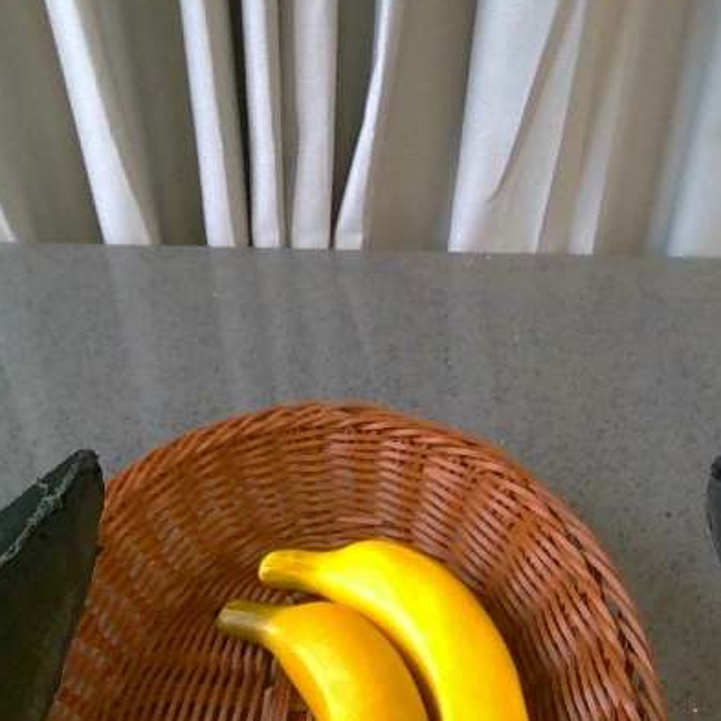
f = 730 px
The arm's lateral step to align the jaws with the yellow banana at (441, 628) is 3 centimetres to the right.
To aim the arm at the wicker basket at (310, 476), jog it 3 centimetres to the left and 18 centimetres down.
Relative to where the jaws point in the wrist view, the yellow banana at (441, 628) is 17 centimetres down.
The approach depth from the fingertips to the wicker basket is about 20 centimetres.
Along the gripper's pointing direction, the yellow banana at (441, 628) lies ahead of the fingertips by 10 centimetres.
